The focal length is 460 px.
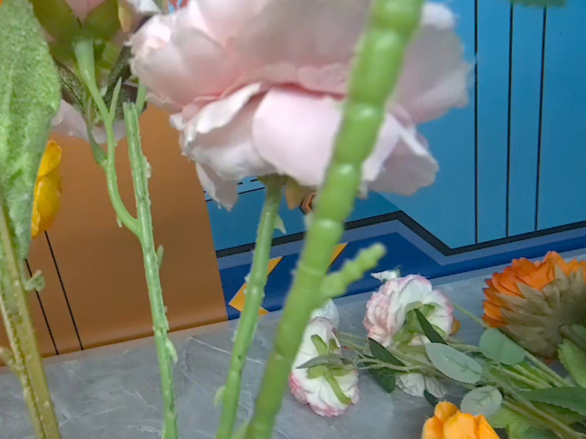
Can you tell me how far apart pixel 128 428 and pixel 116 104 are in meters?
0.38

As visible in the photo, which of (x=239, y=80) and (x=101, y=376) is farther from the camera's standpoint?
(x=101, y=376)

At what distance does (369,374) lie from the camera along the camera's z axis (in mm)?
492

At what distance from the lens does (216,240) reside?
57.9 cm

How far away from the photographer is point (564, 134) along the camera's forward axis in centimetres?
64.9

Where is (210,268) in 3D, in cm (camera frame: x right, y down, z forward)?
(-10.9, 5.9, 58.9)

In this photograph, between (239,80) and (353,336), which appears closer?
(239,80)

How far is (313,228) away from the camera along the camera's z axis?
3.18 inches

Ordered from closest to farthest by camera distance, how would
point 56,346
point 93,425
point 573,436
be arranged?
point 573,436 < point 93,425 < point 56,346

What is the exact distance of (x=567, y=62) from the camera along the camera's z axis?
0.62 m

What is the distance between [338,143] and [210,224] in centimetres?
50.7

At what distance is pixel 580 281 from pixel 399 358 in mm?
143

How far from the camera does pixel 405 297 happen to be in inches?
17.97

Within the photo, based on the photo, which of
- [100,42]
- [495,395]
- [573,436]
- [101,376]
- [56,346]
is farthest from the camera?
[56,346]

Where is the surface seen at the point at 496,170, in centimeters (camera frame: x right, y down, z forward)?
(22.8, -5.6, 64.4)

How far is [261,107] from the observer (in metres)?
0.10

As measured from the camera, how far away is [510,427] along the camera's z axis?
39.3 cm

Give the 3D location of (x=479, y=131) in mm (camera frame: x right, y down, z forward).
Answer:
(203, -97, 620)

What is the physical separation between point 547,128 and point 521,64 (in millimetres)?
82

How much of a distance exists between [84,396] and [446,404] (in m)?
0.35

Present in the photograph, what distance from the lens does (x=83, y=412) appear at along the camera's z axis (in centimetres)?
45.5

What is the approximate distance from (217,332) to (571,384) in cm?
32.4

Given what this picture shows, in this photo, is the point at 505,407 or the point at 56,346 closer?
the point at 505,407
